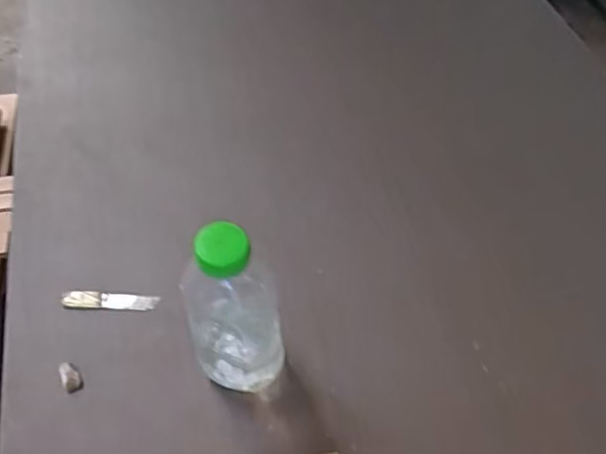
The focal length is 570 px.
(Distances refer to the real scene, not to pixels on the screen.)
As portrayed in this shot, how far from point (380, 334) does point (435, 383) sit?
0.078 meters

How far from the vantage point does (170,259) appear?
24.87 inches

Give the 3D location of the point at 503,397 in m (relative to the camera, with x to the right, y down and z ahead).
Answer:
(0.213, 0.182, 0.606)

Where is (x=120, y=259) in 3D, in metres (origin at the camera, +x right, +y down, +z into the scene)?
(-0.208, 0.037, 0.651)

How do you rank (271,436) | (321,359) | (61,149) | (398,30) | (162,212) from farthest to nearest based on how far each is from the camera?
(398,30) → (61,149) → (162,212) → (321,359) → (271,436)

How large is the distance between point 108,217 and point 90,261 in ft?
0.208

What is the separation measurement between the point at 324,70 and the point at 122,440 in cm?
69.3

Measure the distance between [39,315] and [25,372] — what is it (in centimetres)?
6.5

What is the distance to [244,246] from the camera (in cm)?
41.2

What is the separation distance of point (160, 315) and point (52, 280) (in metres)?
0.137

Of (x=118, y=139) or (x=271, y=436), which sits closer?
(x=271, y=436)

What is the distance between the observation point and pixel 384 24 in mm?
879

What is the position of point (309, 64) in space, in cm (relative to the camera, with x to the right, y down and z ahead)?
(1.1, -28.0, 98.0)

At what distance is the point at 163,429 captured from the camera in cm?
55.5

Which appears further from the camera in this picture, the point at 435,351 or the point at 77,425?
the point at 435,351

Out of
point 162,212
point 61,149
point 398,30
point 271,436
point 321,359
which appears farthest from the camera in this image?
point 398,30

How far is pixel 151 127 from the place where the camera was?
2.419 ft

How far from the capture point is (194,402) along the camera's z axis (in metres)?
0.563

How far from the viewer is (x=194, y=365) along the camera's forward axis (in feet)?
1.880

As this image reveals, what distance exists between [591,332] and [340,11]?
581 mm

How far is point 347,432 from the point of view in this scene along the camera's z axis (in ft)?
1.779

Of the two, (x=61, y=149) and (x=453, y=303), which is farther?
(x=61, y=149)

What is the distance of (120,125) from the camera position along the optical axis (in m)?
0.748
